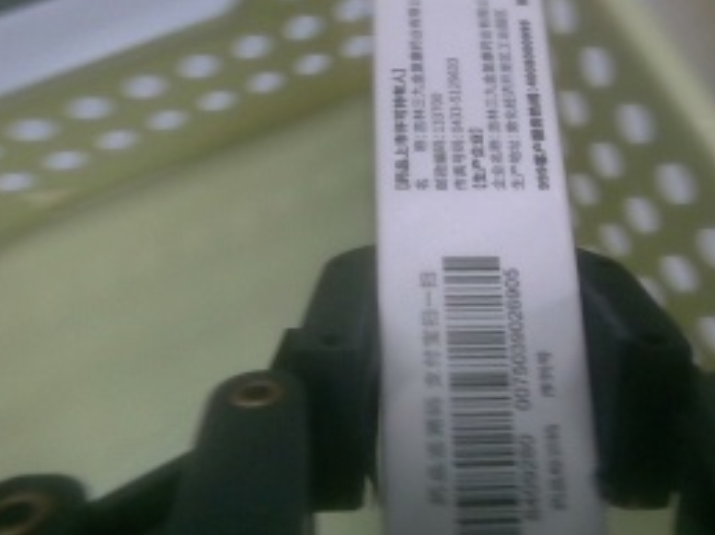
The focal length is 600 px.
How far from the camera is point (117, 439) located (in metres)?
0.175

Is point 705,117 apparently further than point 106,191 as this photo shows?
No

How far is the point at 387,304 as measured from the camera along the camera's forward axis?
8.6 cm

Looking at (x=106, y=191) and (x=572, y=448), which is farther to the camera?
(x=106, y=191)

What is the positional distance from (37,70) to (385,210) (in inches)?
4.18

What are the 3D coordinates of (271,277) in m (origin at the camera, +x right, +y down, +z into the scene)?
(-0.026, 0.003, 0.185)

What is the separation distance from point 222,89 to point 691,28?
0.526ft

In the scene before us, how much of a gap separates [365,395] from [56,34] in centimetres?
11.9

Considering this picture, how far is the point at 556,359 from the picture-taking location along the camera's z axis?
0.268 ft

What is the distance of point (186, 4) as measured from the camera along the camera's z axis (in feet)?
0.485

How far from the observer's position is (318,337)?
0.078 m

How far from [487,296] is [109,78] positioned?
121 millimetres

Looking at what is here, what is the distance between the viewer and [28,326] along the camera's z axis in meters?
0.186

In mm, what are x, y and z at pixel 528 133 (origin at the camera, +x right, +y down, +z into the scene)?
(27, -21, 92)

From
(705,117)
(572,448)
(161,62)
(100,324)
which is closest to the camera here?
(572,448)

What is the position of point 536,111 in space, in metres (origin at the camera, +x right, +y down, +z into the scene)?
(0.029, -0.025, 0.093)

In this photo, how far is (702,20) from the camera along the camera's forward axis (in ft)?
0.648

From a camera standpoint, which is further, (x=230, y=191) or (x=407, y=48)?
(x=230, y=191)

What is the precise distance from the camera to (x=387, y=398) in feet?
0.269

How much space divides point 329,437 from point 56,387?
0.440 feet

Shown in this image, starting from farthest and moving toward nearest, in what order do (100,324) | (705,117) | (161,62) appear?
(100,324) > (161,62) > (705,117)

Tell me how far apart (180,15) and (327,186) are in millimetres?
65

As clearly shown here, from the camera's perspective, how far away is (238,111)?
18.6 cm
